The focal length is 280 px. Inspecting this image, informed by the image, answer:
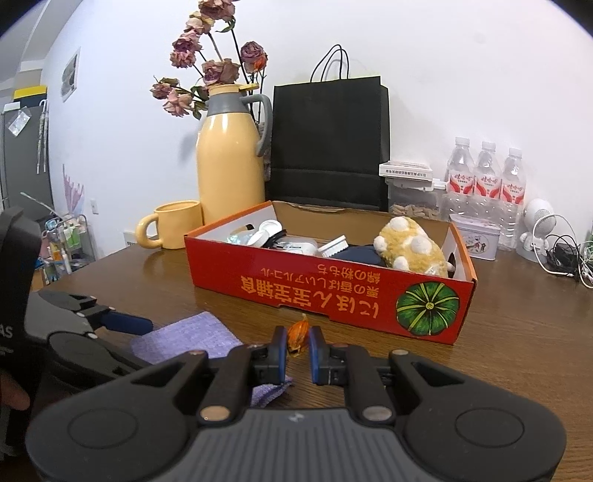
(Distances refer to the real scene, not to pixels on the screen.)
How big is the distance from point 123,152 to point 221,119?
35.31 inches

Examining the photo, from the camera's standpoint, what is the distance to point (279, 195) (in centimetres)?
61.7

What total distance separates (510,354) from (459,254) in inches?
5.18

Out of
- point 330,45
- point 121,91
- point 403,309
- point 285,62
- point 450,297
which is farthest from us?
point 121,91

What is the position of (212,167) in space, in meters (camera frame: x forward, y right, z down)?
(0.485, -0.163, -0.192)

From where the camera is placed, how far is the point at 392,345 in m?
0.243

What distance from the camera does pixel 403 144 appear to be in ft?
1.812

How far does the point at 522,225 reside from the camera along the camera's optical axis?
45.3 cm

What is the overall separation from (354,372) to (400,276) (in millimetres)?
170

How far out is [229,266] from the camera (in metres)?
0.308

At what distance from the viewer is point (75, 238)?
1297mm

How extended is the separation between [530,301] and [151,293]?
541 millimetres

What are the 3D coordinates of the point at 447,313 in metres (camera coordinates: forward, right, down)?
(0.221, 0.136, 0.042)

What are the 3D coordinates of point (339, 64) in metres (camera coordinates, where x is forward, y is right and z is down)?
(0.532, 0.102, -0.494)

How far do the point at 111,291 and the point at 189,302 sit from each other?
0.147 metres

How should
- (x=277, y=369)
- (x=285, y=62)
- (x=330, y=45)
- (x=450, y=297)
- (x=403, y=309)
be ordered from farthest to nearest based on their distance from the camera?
(x=285, y=62), (x=330, y=45), (x=403, y=309), (x=450, y=297), (x=277, y=369)

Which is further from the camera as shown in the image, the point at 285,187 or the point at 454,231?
the point at 285,187

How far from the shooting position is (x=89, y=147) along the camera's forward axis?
1.150 m

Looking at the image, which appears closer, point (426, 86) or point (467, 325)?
point (467, 325)

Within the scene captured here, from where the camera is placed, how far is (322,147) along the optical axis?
1.750 feet

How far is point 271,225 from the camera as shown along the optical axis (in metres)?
0.369

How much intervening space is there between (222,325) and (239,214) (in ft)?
0.691
